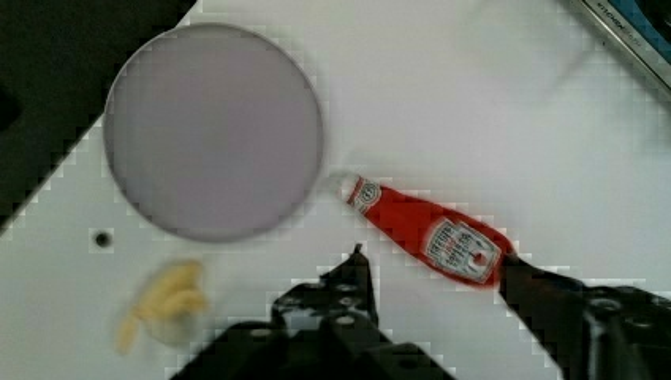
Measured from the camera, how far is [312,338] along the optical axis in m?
0.11

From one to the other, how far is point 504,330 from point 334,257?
0.21m

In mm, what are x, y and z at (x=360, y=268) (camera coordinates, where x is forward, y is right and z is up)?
(145, 5, -25)

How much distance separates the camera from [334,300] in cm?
12.4

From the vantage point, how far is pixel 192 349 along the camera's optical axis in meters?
0.55

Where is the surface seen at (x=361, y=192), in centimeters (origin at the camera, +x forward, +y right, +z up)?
(55.1, 2.1, -0.9)

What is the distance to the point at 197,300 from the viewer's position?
1.801ft

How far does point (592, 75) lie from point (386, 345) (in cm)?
58.7

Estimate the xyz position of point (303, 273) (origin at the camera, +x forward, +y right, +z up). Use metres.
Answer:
(0.558, -0.046, -0.101)

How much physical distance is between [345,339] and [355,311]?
1.5 centimetres

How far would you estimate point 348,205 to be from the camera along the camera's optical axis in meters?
0.56

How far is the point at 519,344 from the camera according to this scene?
1.851ft

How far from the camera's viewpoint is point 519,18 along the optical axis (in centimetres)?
58.1

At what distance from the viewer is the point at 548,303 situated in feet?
0.49

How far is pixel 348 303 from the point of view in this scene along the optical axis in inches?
4.85
